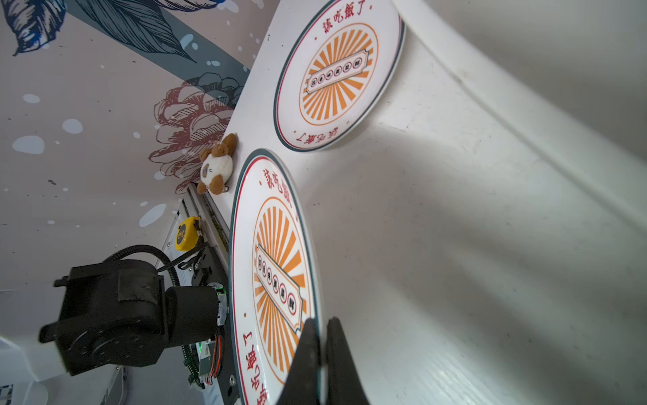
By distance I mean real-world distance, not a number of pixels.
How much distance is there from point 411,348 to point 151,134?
0.535 meters

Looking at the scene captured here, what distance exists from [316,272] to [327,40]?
0.930 feet

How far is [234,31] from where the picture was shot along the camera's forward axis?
1.487ft

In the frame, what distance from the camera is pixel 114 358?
8.04 inches

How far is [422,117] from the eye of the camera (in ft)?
0.581

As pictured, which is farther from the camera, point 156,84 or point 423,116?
point 156,84

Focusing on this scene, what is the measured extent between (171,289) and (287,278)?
0.212 meters

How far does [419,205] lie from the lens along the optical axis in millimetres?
164

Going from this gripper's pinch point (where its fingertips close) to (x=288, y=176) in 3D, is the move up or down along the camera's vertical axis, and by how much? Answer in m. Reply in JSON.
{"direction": "up", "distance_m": 0.061}

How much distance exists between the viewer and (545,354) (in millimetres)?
111

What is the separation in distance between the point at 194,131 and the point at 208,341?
0.386m

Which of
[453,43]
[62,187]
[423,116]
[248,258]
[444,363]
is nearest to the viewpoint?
[453,43]

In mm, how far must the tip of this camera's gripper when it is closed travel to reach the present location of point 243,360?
137

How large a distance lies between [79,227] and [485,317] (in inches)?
25.40

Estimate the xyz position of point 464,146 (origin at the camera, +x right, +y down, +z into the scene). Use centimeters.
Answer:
(9.4, -3.2, 15.1)

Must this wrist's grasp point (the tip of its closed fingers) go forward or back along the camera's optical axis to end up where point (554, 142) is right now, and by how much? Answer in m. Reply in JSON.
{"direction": "back", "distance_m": 0.036}

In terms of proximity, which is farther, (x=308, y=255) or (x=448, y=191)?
(x=448, y=191)

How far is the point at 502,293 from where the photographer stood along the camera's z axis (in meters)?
0.125

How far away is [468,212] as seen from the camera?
143 millimetres

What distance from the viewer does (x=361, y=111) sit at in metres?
0.202

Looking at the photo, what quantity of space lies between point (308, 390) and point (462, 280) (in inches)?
4.67

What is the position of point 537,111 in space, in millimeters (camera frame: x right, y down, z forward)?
(58, -22, 61)

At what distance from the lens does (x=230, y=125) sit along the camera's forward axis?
436 mm

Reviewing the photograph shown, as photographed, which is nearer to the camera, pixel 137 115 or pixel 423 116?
pixel 423 116

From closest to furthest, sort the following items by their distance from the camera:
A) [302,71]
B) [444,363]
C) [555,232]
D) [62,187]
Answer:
[555,232], [444,363], [302,71], [62,187]

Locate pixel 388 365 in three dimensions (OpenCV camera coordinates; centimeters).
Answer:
(4.5, 10.8, 15.7)

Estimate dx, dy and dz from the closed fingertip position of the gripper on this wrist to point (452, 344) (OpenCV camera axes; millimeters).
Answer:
(79, 31, 42)
